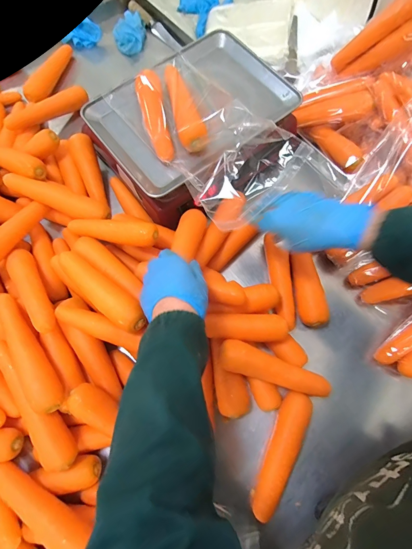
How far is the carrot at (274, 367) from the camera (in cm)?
44.5
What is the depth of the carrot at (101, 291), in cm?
44.2
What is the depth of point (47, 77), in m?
0.701
